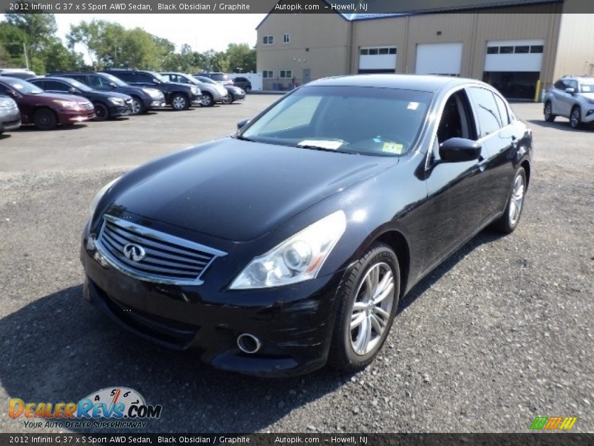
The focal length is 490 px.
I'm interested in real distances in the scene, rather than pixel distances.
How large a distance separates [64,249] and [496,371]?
3850 millimetres

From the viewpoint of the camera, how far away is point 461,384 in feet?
9.18

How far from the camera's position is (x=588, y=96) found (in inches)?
635

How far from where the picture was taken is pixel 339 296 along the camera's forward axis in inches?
101

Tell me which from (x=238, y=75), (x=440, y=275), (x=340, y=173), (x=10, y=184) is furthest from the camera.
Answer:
(x=238, y=75)

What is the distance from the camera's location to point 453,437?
7.89 feet

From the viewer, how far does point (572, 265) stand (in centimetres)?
460

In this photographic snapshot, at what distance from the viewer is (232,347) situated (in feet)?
8.16

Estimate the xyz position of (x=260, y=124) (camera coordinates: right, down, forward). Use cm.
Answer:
(-33, -88, 440)

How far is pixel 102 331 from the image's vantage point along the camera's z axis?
127 inches

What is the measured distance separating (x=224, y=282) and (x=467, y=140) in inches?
83.9

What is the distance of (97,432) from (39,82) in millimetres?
16698

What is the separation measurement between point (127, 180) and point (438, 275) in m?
2.68

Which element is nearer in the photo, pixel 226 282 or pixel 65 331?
pixel 226 282

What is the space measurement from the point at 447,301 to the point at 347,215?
5.08ft

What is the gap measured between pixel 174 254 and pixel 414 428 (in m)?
1.50

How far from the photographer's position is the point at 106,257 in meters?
2.80

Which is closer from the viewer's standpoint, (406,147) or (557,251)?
(406,147)

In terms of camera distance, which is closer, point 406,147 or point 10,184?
point 406,147

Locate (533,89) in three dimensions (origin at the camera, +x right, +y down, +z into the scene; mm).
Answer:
(19185, -10837, 40094)

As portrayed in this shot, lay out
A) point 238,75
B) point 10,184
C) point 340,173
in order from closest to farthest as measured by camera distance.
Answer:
point 340,173
point 10,184
point 238,75

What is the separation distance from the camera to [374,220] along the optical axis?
280 centimetres

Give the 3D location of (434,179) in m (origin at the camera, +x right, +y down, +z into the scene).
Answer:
(0.96, -0.31, 3.46)
